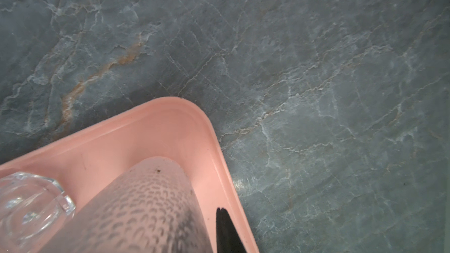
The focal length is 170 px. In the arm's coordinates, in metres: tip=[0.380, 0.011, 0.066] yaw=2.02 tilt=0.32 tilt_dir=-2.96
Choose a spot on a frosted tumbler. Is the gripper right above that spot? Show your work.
Frosted tumbler: at (21, 208)
Where the gripper would land: (197, 172)
Error right in the image ≈ -0.141 m
Error up in the image ≈ -0.022 m
Image right, in the arm's axes = (cos(yaw), sin(yaw)) = (cos(2.02), sin(2.02)) = (-0.434, 0.901)
Image up, in the arm's axes = (-sin(yaw), cos(yaw)) = (-0.901, -0.434)
Move = error right × image right + error up × image up = -0.141 × (-0.434, 0.901) + (-0.022) × (-0.901, -0.434) = (0.081, -0.117) m
Target = tip + move = (0.380, 0.011) + (0.081, -0.117) = (0.461, -0.106) m
Length of the move = √(0.081² + (-0.117)²) = 0.142 m
Lined up (within 0.02 m)? 0.142 ≥ 0.02, so no
